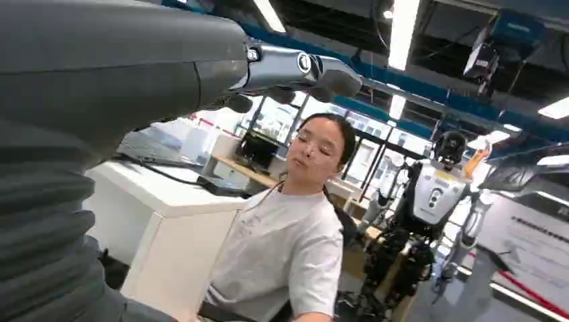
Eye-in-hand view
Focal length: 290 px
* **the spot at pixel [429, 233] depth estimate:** 1.79 metres
